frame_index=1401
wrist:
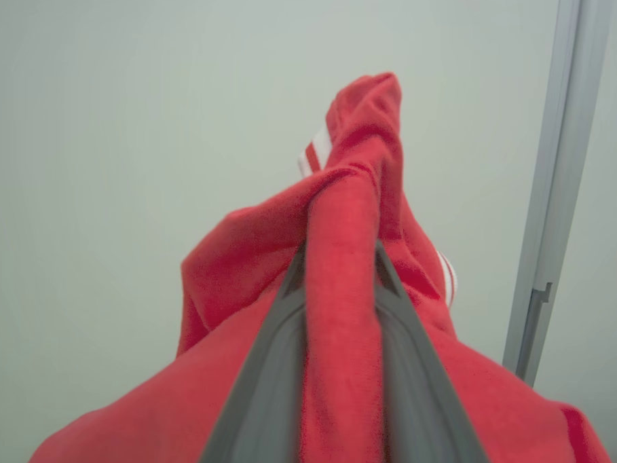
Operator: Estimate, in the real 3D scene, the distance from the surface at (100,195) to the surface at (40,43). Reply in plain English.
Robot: Close to 0.204 m.
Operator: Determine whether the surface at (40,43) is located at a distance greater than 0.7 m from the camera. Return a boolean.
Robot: false
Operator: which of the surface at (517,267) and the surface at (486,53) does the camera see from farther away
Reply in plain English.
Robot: That would be the surface at (517,267).
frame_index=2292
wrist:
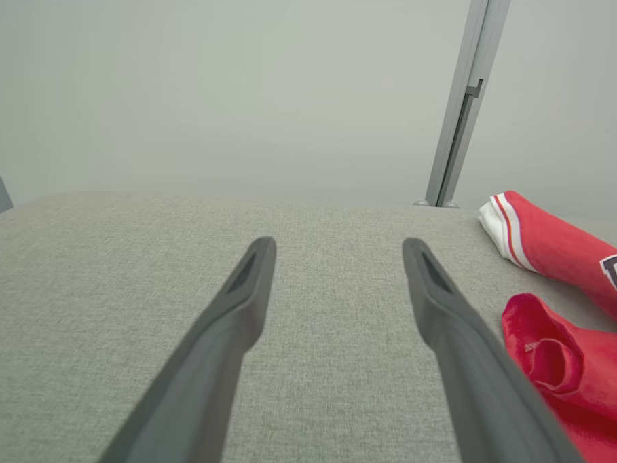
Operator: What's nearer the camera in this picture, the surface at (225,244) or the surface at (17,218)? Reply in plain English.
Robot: The surface at (225,244).
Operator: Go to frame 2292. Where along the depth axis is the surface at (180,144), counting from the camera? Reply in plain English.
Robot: 0.711 m from the camera.
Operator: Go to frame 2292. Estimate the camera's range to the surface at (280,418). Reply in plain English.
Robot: Close to 0.186 m.
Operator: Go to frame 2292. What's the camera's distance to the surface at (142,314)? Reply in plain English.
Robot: Maybe 0.252 m.
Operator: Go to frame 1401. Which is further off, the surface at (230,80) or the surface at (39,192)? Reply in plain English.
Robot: My answer is the surface at (39,192).
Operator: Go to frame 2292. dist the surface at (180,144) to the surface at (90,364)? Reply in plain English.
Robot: Best guess: 0.573 m.
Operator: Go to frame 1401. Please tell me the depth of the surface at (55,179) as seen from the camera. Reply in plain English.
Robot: Roughly 0.490 m.
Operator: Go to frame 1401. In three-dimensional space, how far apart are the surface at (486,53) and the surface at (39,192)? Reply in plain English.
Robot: About 0.629 m.
